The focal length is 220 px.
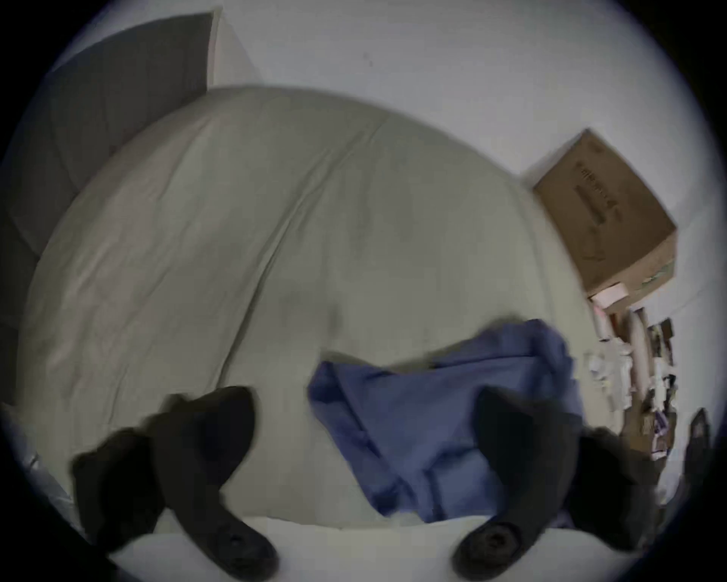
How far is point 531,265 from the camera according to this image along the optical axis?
37.2cm

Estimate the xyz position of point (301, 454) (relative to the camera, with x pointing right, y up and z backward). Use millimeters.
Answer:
(-49, -130, -135)

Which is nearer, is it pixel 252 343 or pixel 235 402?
pixel 235 402

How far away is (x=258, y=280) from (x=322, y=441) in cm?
15.5

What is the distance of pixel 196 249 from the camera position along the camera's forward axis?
181 mm

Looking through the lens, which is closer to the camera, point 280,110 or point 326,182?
point 326,182

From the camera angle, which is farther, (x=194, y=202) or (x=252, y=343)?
(x=194, y=202)

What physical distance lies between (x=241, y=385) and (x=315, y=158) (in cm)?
33.1

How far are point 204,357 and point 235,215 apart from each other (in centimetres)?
15.9

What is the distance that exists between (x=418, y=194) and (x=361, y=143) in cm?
16.9

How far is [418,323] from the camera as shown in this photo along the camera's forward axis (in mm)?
221

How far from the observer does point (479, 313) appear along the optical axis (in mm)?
255

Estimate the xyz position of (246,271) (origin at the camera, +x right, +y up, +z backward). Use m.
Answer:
(-0.114, 0.020, -0.189)

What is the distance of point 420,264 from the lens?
259 mm

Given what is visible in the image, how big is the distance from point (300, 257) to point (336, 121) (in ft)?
1.320

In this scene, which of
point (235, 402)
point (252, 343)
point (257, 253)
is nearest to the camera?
point (235, 402)

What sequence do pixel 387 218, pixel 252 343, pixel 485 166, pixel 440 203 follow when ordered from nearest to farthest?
pixel 252 343 → pixel 387 218 → pixel 440 203 → pixel 485 166

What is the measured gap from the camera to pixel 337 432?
5.77 inches

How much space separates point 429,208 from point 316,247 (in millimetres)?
206

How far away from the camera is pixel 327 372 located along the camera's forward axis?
0.171 m

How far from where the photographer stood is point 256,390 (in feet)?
0.485

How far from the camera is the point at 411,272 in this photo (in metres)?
0.249

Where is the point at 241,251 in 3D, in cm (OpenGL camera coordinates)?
(-12.5, 4.2, -19.6)
